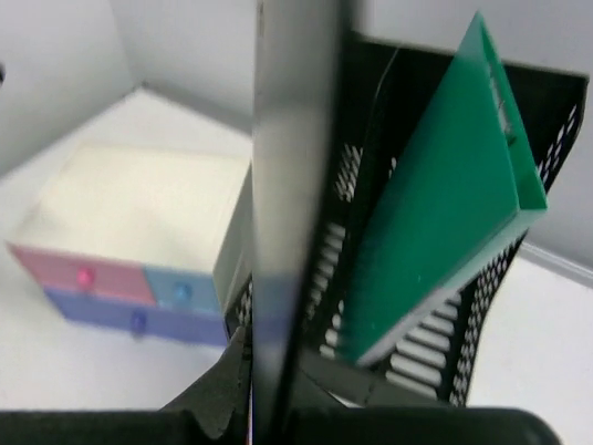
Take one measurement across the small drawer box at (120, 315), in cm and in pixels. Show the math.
Real span ≈ 21.9 cm
Opposite edges: (54, 305), (226, 333)
Apparent span = √((226 − 54)² + (333 − 305)²) = 174 px
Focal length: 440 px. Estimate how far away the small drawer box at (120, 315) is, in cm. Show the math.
Distance from the camera = focal length × real span / apparent span = 440 × 21.9 / 174 = 55.4 cm
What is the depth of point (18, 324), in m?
0.570
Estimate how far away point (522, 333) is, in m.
0.526
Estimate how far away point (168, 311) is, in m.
0.488
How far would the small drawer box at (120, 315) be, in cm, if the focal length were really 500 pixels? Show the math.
Distance from the camera = focal length × real span / apparent span = 500 × 21.9 / 174 = 62.9 cm
